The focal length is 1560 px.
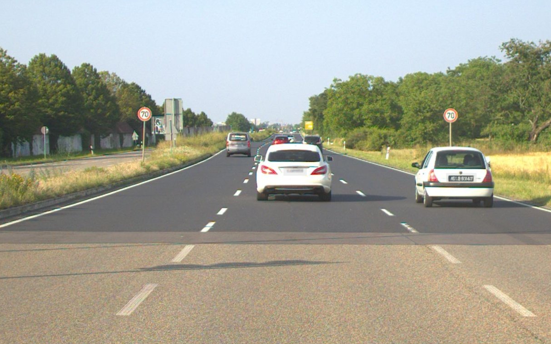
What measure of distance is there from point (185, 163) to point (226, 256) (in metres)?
54.2

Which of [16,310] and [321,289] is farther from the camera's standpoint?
[321,289]

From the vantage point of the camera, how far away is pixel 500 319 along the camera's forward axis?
45.3ft

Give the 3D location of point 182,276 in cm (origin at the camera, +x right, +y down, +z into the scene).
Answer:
(-106, 118, 1774)

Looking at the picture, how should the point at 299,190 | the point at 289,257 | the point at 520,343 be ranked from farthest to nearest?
the point at 299,190 > the point at 289,257 > the point at 520,343

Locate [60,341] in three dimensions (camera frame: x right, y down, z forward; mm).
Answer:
(-1659, 1301, 12136)

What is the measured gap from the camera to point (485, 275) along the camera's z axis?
1824 centimetres

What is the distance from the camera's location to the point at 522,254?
21.6 meters

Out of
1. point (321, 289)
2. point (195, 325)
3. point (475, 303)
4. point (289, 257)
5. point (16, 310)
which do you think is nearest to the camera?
point (195, 325)

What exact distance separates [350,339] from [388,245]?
35.7 ft

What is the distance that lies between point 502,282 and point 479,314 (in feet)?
11.0

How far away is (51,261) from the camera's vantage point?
1968cm

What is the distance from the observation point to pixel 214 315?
14.0m

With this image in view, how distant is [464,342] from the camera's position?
481 inches

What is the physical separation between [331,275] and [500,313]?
412 centimetres

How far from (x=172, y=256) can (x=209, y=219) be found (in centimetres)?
877

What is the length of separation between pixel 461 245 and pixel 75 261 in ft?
20.7

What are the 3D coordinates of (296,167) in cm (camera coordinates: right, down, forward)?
(49, -11, 3757)

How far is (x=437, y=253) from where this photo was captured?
21.6 meters

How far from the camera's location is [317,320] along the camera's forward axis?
13.8m

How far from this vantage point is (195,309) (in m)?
14.5

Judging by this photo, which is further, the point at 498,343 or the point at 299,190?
the point at 299,190
